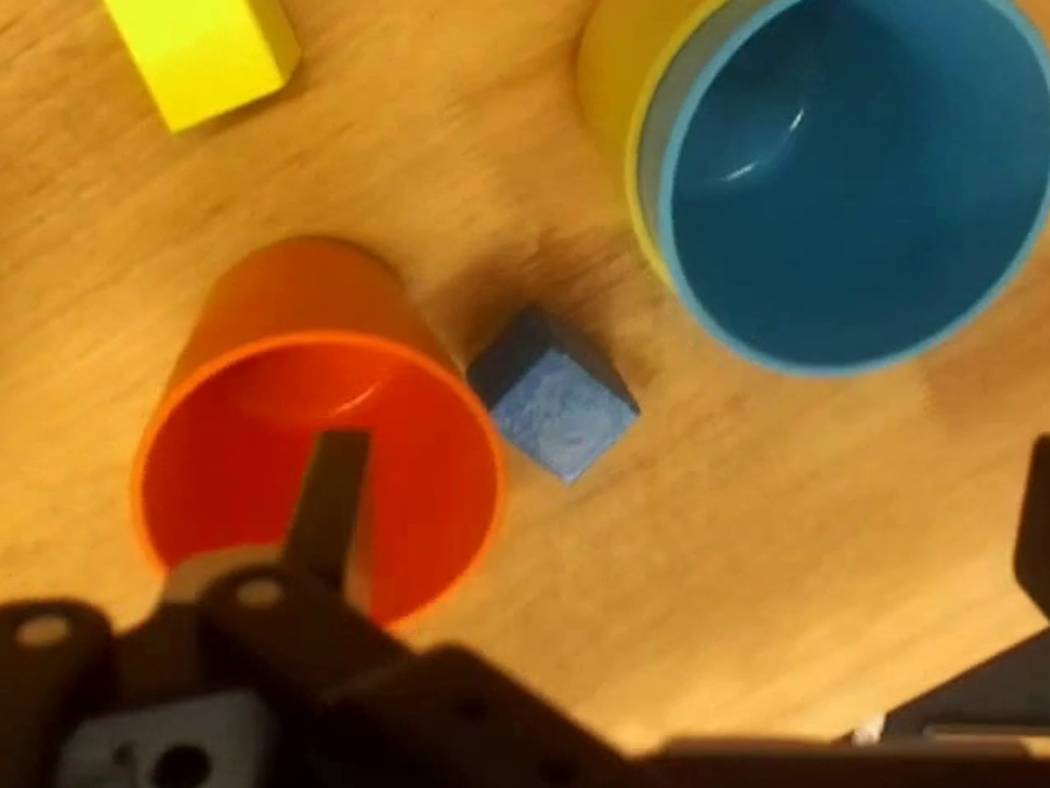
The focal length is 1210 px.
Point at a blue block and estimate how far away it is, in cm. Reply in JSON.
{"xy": [555, 394], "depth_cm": 31.3}
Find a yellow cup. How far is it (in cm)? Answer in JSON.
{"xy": [634, 61], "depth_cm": 24.1}
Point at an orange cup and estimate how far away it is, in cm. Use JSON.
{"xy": [296, 384], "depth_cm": 33.2}
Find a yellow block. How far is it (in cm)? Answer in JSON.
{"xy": [203, 27], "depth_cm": 26.1}
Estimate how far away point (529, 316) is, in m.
0.328
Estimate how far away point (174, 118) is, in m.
0.269
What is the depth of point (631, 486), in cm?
36.4
